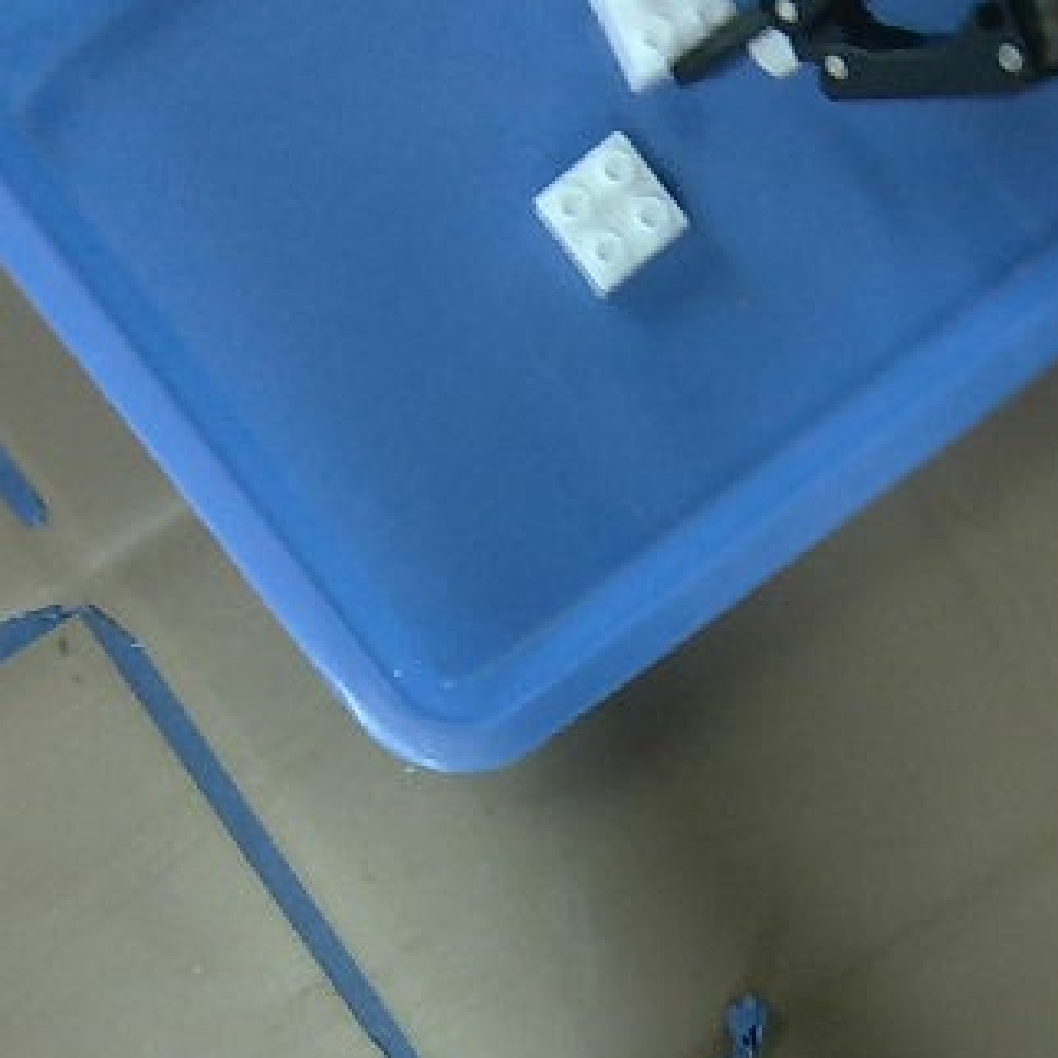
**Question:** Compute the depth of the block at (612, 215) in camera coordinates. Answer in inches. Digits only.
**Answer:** 17.9

